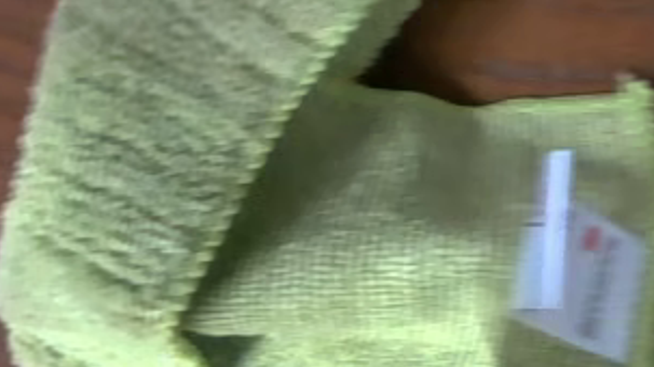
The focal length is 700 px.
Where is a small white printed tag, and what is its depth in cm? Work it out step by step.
Position in the image: (588, 320)
Edge pixels: (561, 340), (602, 217)
Size in the image = √((602 − 561)² + (340 − 217)²) = 130 px
Real size ≈ 2.3 cm
Distance = focal length × real size ÷ size in the image = 700 × 2.3 ÷ 130 = 12.4 cm
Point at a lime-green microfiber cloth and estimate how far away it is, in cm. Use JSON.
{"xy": [266, 212], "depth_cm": 12.5}
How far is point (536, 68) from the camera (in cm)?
14.7
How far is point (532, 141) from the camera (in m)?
0.133
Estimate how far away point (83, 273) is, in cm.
11.3
